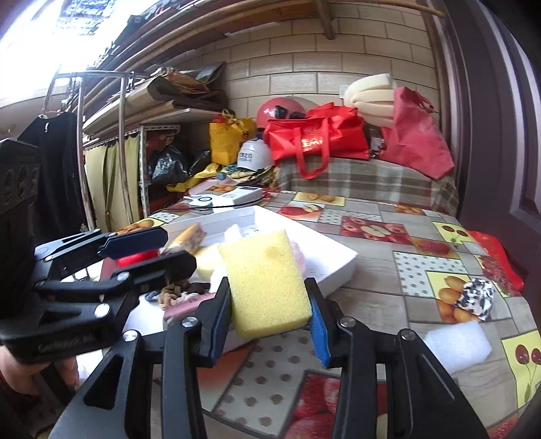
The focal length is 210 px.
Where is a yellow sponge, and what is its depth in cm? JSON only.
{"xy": [271, 302], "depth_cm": 9.9}
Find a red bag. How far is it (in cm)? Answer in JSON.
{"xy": [346, 140], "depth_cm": 66.4}
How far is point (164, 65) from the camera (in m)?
1.16
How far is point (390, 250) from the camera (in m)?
0.34
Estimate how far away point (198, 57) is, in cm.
105.4
